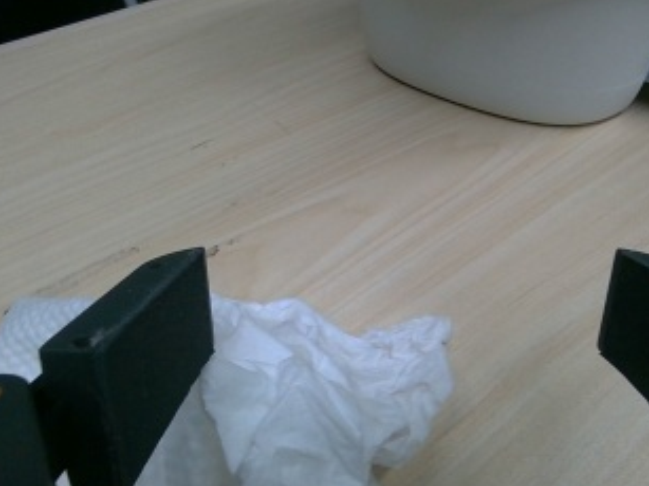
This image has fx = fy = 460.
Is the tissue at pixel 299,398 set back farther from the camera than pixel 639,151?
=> no
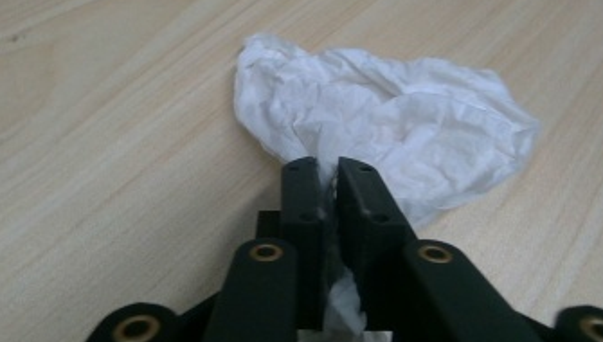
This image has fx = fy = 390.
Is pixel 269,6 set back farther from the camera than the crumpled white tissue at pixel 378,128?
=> yes
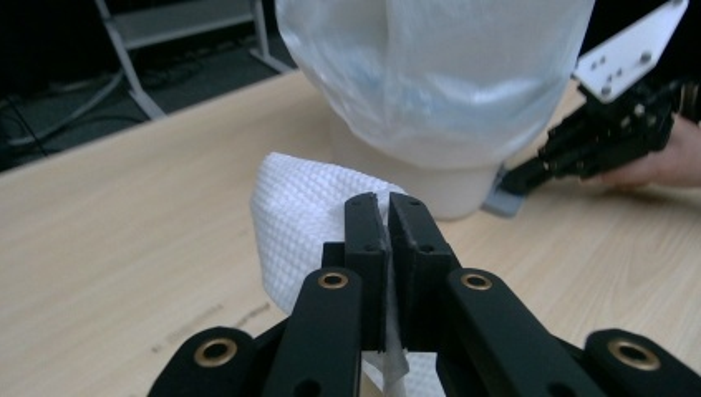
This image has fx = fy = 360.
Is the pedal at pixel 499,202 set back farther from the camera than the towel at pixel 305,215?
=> yes
